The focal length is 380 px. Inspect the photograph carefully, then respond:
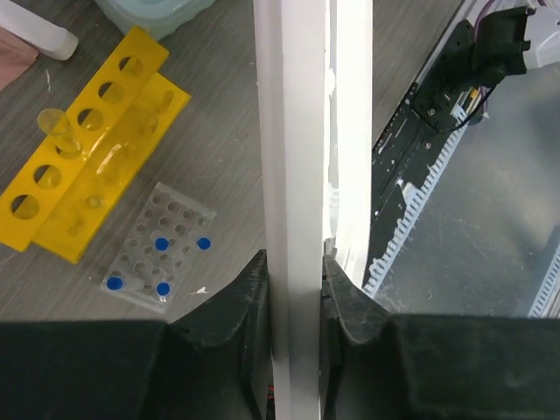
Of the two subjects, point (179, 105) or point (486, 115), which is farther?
point (486, 115)

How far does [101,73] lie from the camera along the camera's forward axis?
356 mm

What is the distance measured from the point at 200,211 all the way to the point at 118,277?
0.385 ft

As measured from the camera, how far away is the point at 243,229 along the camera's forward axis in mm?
500

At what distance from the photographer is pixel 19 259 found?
411mm

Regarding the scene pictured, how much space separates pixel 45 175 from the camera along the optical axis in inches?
13.77

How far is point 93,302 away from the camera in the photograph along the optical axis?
437mm

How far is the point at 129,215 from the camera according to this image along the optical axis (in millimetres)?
451

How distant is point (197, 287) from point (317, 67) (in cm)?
42.5

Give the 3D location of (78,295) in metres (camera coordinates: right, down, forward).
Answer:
(-0.225, 0.096, 0.431)

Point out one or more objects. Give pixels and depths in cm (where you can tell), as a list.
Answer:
- yellow tube rack (77,149): 34.4 cm
- clear well tray (157,249)

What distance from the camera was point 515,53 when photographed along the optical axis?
0.477 metres

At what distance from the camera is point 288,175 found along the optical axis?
0.325ft

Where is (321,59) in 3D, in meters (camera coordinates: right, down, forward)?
(0.010, -0.036, 0.090)

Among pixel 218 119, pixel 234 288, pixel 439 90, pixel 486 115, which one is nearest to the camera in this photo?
pixel 234 288

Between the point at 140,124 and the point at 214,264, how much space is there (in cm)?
19.0

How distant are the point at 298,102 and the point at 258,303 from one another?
0.169ft

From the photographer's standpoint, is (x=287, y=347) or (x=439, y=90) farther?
(x=439, y=90)
